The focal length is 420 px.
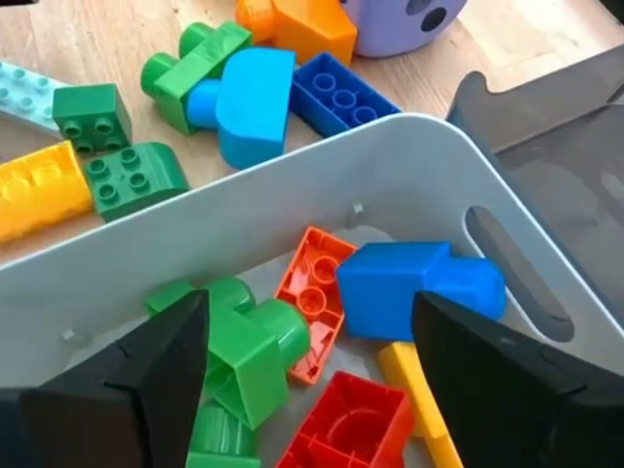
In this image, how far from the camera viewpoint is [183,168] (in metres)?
0.233

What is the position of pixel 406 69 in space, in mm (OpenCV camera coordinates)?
(61, -108, 282)

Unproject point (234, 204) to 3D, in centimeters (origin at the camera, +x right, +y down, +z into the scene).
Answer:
(-2.9, -1.1, 15.3)

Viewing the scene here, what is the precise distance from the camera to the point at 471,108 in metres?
0.191

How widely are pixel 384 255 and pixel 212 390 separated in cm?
8.7

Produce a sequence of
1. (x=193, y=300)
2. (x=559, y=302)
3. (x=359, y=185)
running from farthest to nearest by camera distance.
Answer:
(x=359, y=185) > (x=559, y=302) > (x=193, y=300)

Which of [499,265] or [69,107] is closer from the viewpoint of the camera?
[499,265]

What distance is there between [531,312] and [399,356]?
5.1cm

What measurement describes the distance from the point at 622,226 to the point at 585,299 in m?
0.140

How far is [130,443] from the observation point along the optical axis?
0.058 meters

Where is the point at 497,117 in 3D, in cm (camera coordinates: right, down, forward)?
(9.2, -5.8, 21.9)

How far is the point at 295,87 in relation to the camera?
0.236 meters

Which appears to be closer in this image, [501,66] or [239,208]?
[239,208]

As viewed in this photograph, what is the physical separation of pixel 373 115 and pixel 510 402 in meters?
0.187

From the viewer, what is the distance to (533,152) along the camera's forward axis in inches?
10.32

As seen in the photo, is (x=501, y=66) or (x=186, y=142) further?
(x=501, y=66)

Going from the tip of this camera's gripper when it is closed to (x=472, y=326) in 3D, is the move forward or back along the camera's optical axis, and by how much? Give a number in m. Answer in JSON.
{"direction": "back", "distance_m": 0.025}

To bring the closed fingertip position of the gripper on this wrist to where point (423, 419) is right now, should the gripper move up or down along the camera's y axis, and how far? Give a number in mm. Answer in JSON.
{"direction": "down", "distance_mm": 52}

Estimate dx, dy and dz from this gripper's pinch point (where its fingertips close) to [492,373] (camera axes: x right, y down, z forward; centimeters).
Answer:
(3.1, 0.6, -3.3)

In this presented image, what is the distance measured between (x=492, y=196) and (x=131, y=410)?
140 mm

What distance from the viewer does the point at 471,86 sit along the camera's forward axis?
0.592 feet

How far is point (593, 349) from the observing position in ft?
0.470

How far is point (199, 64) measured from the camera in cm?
22.4

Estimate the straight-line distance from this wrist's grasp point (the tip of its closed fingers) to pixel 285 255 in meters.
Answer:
0.108

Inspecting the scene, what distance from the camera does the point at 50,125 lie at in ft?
0.729

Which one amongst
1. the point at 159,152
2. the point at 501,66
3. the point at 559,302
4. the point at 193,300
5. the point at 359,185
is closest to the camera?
the point at 193,300

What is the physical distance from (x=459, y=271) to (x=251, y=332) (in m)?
0.079
